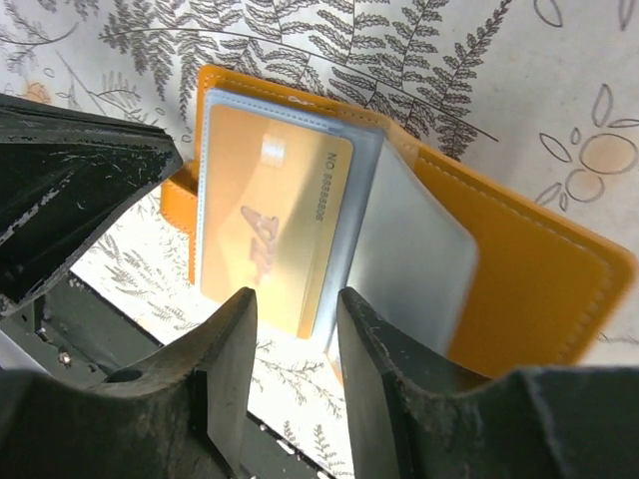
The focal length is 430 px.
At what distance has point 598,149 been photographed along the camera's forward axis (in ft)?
0.395

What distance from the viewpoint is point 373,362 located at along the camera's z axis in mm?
83

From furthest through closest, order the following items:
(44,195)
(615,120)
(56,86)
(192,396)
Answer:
(56,86) > (44,195) > (615,120) > (192,396)

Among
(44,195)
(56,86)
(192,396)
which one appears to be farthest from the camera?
(56,86)

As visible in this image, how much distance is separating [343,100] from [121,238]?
5.85 inches

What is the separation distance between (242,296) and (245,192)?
0.146 ft

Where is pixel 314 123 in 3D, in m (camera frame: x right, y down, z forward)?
(-0.002, -0.037, 0.139)

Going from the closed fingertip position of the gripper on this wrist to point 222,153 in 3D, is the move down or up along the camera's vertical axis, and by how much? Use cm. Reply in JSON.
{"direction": "up", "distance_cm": 5.1}

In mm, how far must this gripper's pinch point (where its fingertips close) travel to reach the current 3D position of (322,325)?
27

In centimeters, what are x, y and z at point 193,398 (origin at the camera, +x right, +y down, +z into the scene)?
(-1.9, 2.4, 6.5)

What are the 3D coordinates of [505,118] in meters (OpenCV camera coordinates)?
(0.054, -0.035, 0.127)

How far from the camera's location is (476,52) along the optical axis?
0.406 ft

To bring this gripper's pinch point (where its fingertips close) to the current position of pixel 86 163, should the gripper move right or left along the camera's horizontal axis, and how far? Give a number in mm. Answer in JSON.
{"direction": "left", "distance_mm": 72}

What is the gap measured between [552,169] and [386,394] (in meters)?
0.094

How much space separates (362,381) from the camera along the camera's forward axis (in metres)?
0.093

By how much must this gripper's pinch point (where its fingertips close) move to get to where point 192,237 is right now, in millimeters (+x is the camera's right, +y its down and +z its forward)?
(-49, -21, 42)

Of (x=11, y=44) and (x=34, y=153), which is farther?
(x=11, y=44)

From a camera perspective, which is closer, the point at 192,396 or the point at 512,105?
the point at 192,396

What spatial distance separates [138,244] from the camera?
0.224 meters

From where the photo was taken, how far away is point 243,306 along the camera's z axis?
0.121 meters

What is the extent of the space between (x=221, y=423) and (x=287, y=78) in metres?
0.115

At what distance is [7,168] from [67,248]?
0.034m

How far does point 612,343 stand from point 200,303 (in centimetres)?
17.4

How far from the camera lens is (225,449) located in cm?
8.9

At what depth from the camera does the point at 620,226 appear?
125 millimetres

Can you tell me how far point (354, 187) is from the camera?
14.2cm

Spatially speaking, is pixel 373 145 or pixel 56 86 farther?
pixel 56 86
